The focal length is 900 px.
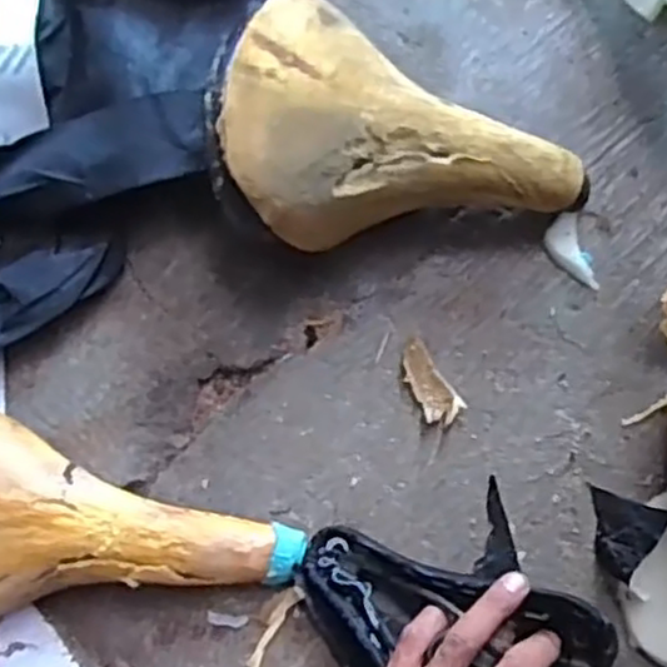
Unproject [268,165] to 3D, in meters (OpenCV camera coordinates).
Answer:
(-0.036, -0.098, 0.543)

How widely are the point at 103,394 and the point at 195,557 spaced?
140 mm

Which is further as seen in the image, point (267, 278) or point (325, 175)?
point (267, 278)

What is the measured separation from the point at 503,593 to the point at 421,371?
0.530 feet

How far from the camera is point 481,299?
1.971ft

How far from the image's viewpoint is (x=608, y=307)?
1.925 feet

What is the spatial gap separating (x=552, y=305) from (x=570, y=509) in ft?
0.447

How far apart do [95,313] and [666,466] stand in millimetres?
394

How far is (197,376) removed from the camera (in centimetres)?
62.0

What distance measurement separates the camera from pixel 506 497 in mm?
568

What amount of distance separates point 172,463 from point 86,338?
104 mm

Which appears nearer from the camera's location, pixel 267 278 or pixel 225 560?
pixel 225 560

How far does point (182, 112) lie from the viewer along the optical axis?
1.982ft

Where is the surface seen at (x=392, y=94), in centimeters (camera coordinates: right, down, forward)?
(3.8, -14.7, 56.2)

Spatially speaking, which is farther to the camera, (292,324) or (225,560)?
(292,324)

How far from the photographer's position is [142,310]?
2.085 ft

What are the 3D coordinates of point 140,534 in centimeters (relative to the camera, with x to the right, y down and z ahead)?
(-11.3, 12.1, 55.6)

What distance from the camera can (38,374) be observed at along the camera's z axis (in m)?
0.642

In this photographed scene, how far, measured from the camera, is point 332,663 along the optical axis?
56.1cm

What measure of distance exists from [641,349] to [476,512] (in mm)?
153

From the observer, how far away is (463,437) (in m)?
0.583
